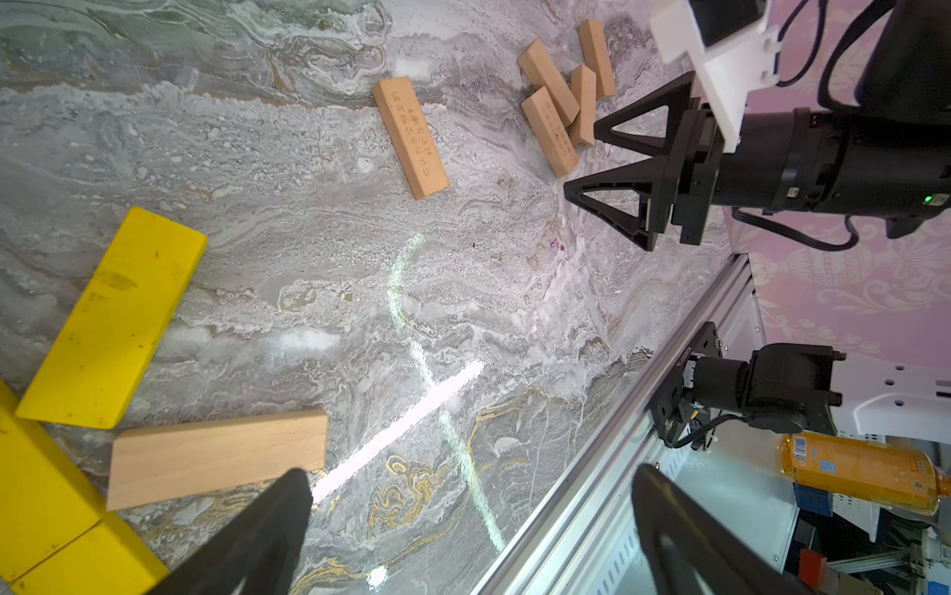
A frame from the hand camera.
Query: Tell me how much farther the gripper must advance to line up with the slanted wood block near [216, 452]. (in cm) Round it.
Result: 5 centimeters
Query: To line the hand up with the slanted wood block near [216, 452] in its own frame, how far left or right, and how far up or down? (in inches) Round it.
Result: Left: 5 inches, down: 2 inches
